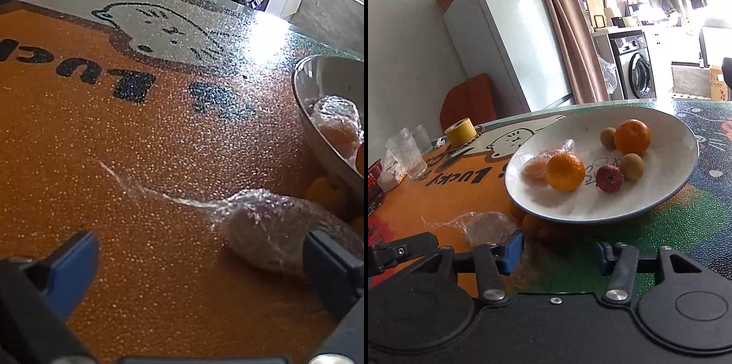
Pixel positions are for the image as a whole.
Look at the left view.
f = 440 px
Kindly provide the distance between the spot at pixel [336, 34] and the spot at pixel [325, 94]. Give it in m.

Straight line: 2.589m.

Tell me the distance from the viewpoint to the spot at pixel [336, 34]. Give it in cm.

259.7cm.

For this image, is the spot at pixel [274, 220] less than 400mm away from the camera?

Yes

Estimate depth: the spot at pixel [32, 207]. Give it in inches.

7.7in or so.

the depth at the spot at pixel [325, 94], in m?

The depth is 0.325m.

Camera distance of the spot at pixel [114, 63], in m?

Maybe 0.309m.

